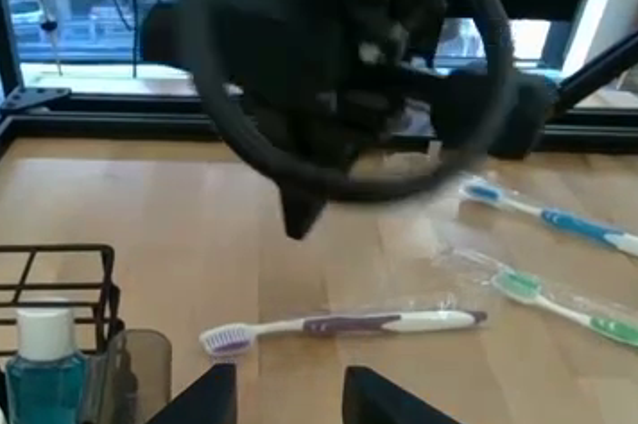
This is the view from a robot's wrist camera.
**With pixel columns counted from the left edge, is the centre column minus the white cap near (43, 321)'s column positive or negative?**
Positive

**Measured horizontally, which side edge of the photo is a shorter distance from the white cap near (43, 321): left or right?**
Left

